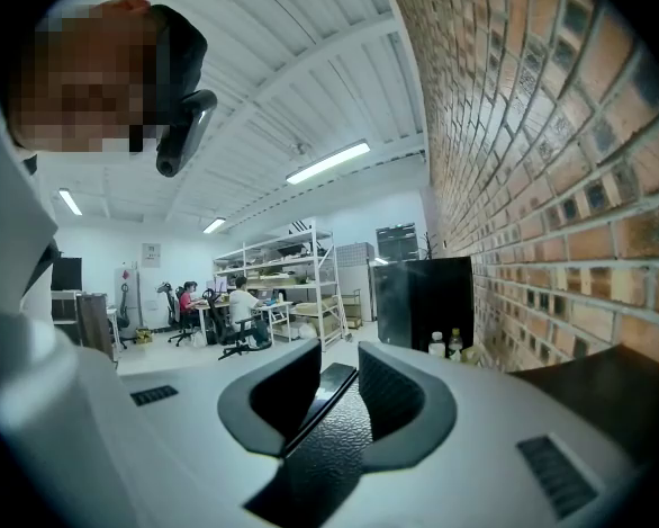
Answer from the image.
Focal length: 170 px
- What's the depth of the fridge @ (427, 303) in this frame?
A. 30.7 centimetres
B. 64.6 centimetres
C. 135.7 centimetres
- B.
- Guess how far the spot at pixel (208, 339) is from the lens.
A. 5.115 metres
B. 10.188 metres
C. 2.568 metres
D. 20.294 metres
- C.
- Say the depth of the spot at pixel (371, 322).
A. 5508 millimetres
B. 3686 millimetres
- B.
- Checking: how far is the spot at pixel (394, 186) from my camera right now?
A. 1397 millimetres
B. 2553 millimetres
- B.
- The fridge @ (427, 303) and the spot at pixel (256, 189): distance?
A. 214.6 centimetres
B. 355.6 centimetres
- B.
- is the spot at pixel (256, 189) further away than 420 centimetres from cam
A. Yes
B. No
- B.
